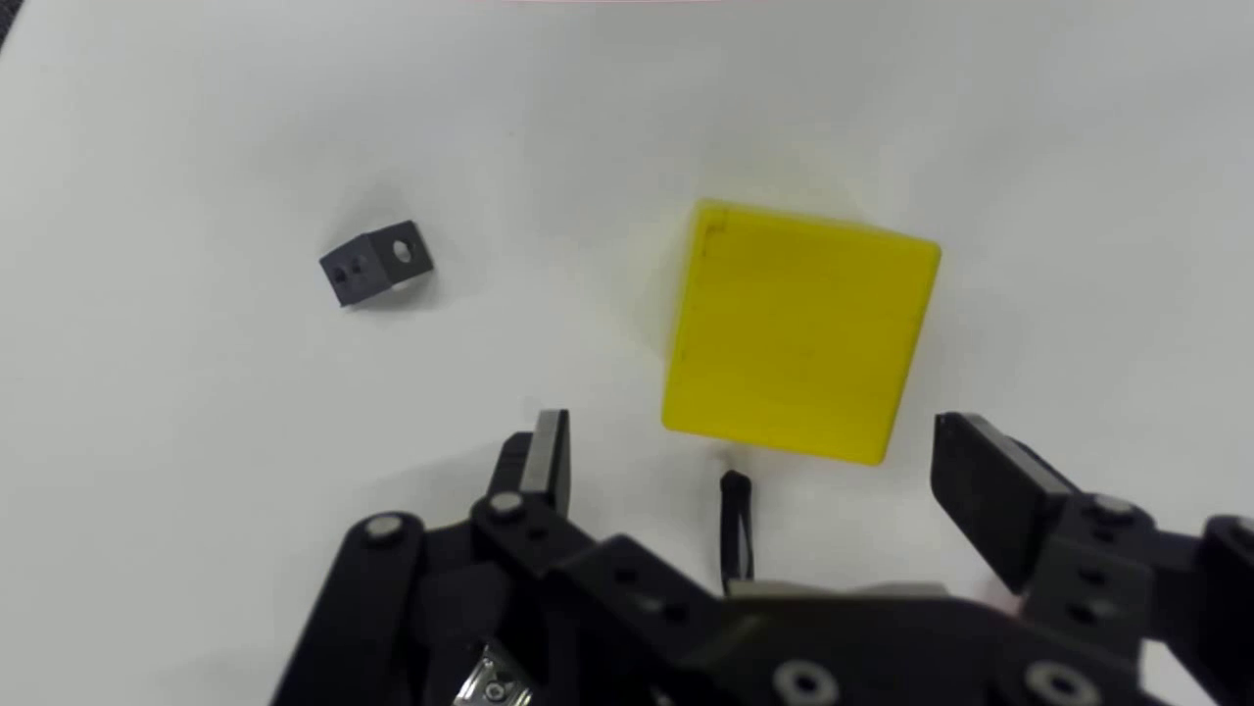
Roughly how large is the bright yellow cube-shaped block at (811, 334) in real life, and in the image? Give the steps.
Real size ≈ 4.9 cm
Edges: (680, 311), (912, 352)
Size in pixels = √((912 − 680)² + (352 − 311)²) = 236 px
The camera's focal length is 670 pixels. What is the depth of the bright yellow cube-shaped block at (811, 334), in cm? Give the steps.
Depth = focal length × real size / size in pixels = 670 × 4.9 / 236 = 13.9 cm
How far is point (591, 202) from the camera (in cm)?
18.6
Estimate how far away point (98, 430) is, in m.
0.218
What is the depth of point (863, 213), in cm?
18.1
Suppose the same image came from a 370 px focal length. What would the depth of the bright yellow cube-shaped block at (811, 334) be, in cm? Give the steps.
Depth = focal length × real size / size in pixels = 370 × 4.9 / 236 = 7.7 cm
